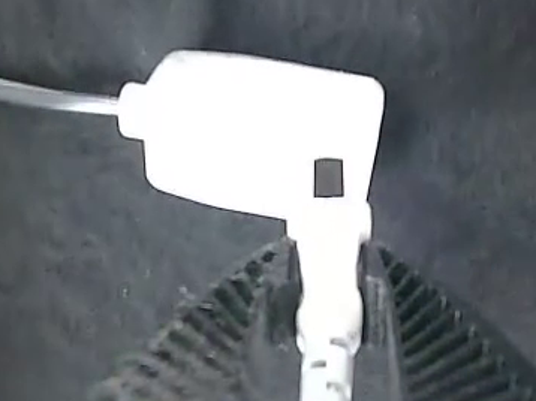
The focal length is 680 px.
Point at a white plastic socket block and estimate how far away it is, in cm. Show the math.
Position in the image: (235, 127)
Endpoints: (119, 110), (373, 157)
Span in the image = sqrt((373 - 119)**2 + (157 - 110)**2) = 258 px
Physical span ~ 5.7 cm
Distance = focal length * physical span / span in the image = 680 * 5.7 / 258 = 15.0 cm
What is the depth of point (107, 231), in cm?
18.5
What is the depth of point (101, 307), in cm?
20.3
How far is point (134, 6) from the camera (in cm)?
14.5
